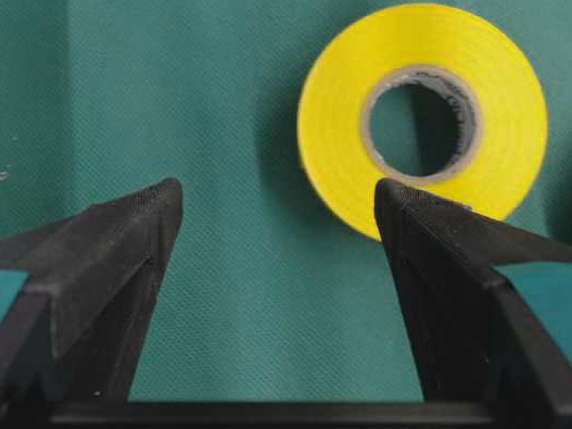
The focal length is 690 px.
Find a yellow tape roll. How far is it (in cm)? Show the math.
Position in the image: (440, 47)
Edge pixels: (297, 136), (543, 97)
Span in the image = √((543 - 297)² + (136 - 97)²) = 249 px
Physical span ≈ 7.4 cm
Depth = focal length × physical span / span in the image = 690 × 7.4 / 249 = 20.5 cm
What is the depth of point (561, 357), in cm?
8.6
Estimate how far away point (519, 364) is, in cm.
8.7
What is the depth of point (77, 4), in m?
0.233
